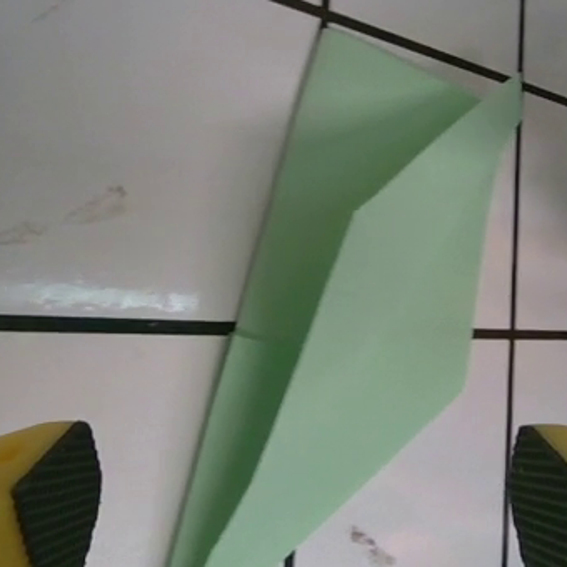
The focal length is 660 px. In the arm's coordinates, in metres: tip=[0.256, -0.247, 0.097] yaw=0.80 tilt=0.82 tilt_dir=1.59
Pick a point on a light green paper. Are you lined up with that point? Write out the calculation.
Light green paper: at (349, 347)
Where the gripper would land, going straight down: (91, 375)
Error right in the picture ≈ 0.082 m
Error up in the picture ≈ 0.002 m
Picture right, in the arm's axes = (cos(yaw), sin(yaw)) = (cos(0.80), sin(0.80)) = (0.697, 0.717)
Picture up, in the arm's axes = (-sin(yaw), cos(yaw)) = (-0.717, 0.697)
Move = error right × picture right + error up × picture up = 0.082 × (0.697, 0.717) + 0.002 × (-0.717, 0.697) = (0.056, 0.060) m
New position = tip + move = (0.256, -0.247) + (0.056, 0.060) = (0.312, -0.187) m
Length of the move = √(0.056² + 0.060²) = 0.082 m
Lined up (within 0.02 m)? 0.082 ≥ 0.02, so no
